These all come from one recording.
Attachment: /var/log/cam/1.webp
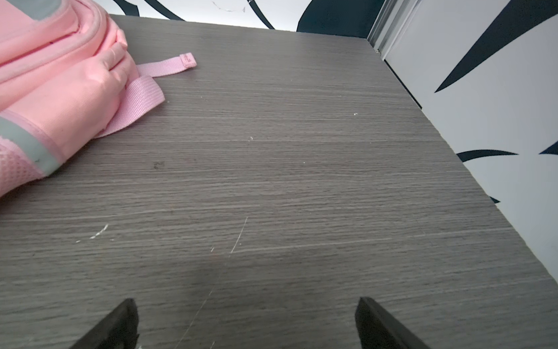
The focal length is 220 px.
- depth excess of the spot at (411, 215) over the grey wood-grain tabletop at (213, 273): 7 cm
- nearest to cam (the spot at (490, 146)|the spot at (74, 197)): the spot at (74, 197)
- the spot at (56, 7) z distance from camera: 16 cm
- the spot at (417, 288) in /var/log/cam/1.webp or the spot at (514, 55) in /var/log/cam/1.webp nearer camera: the spot at (417, 288) in /var/log/cam/1.webp
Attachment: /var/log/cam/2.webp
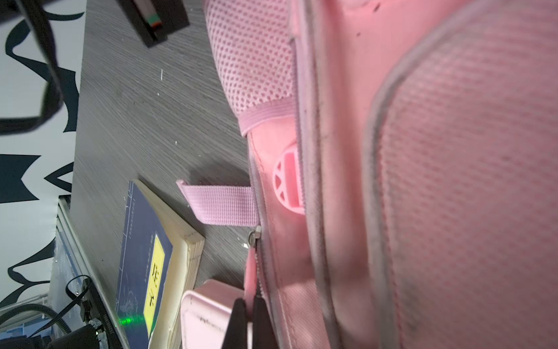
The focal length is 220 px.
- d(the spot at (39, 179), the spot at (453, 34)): 63 cm
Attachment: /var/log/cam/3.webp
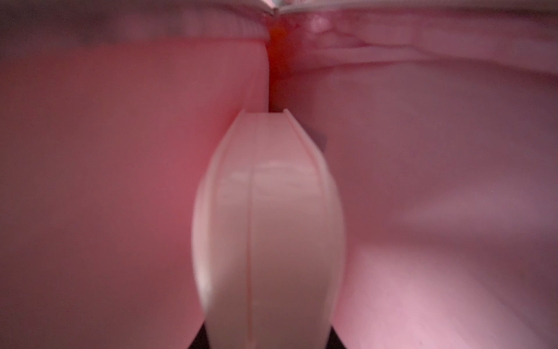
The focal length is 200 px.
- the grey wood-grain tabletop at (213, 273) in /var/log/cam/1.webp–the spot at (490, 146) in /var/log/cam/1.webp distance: 34 cm
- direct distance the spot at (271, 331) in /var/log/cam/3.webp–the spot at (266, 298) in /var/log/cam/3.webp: 1 cm
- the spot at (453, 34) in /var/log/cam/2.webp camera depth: 6 cm
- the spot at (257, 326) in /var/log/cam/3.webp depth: 6 cm
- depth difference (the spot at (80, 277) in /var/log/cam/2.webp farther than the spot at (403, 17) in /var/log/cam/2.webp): 28 cm
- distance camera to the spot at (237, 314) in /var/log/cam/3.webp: 6 cm
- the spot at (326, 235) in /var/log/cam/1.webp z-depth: 17 cm
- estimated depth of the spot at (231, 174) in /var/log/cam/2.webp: 17 cm
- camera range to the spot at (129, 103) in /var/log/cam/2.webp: 25 cm
